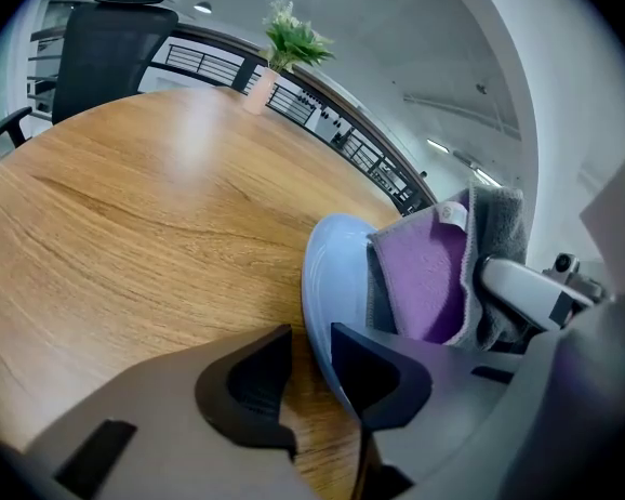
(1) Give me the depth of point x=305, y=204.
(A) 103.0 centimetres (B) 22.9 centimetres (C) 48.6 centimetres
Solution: (B) 22.9 centimetres
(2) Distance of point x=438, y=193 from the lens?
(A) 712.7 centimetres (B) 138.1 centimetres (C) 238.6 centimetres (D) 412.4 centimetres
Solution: (D) 412.4 centimetres
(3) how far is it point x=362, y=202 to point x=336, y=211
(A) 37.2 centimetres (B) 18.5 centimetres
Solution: (B) 18.5 centimetres
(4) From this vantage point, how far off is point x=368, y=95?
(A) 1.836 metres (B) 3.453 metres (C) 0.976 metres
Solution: (B) 3.453 metres
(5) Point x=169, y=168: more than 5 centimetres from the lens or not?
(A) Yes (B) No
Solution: (A) Yes
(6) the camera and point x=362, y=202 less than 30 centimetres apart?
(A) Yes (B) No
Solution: (B) No
